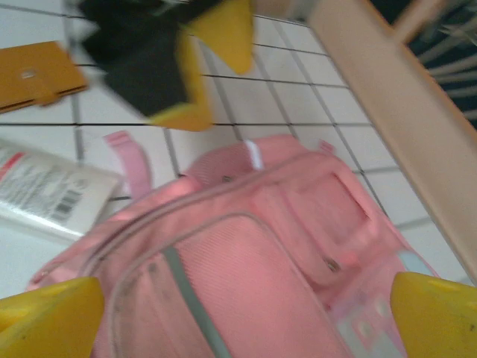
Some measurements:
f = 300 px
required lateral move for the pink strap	left
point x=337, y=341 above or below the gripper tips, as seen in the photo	below
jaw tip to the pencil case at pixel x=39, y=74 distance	36cm
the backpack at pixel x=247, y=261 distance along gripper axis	11cm
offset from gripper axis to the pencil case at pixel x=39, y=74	left: 23cm, up: 3cm
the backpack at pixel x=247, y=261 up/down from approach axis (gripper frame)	down: 9cm
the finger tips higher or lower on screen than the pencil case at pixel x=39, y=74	lower
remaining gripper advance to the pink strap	23cm
